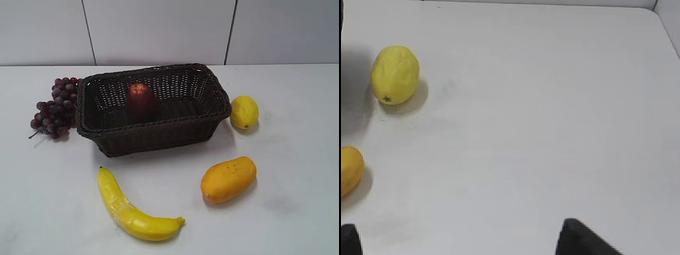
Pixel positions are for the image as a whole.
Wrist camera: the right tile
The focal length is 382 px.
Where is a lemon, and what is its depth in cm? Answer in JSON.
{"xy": [394, 74], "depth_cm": 46.3}
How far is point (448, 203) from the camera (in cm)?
40.8
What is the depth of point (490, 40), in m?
0.59
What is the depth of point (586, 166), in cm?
43.2
